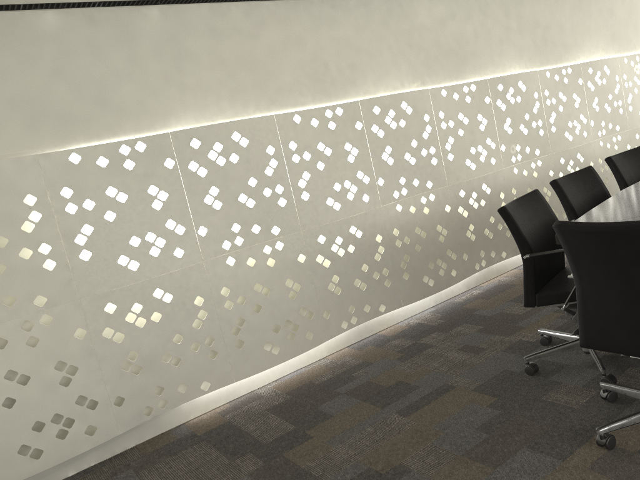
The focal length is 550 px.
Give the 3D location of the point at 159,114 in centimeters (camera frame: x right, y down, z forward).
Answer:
(-79, -62, 272)

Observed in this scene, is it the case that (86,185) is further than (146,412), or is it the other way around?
(146,412)

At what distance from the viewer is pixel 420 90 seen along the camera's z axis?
3.57 meters

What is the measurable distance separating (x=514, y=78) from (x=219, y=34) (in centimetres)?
228

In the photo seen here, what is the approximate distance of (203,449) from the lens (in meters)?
2.45

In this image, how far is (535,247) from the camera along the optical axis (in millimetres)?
2370

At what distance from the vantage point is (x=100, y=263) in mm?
2494

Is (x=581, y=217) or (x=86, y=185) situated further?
(x=86, y=185)

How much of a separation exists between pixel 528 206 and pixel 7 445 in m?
2.46

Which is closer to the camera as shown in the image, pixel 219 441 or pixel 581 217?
pixel 581 217

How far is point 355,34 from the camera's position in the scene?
3.37 m

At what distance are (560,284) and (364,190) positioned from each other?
1323mm

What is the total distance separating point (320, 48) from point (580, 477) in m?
2.53

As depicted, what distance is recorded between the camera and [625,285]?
168 centimetres

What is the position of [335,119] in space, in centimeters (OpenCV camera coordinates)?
(9, -70, 324)

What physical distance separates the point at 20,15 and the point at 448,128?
2.54 metres

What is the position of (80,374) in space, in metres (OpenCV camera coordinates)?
(-1.06, 0.60, 2.45)

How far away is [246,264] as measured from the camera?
292 cm

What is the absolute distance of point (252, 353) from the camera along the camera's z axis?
2.90m

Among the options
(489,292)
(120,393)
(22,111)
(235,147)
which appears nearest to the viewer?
(22,111)

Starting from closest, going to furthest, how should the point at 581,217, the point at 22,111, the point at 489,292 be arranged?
the point at 581,217 → the point at 22,111 → the point at 489,292

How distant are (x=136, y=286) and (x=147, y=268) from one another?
96mm

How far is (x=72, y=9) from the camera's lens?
2500 mm
